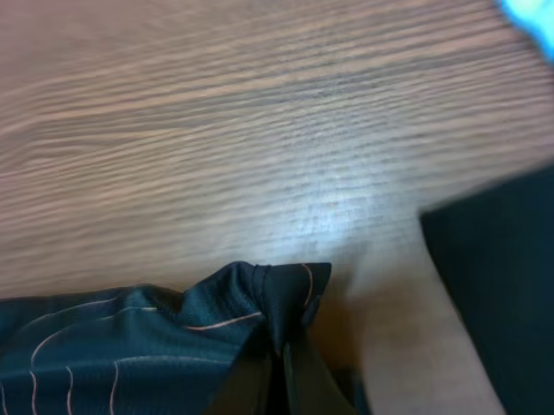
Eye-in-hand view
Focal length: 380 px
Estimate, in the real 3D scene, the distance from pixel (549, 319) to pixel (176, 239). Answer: approx. 15.3cm
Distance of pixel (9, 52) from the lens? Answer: approx. 21.0cm
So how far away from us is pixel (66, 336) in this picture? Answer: approx. 17.4cm
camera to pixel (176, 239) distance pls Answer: approx. 17.3cm
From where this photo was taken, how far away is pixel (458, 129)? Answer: approx. 15.6cm
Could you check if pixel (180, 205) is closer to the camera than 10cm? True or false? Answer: false
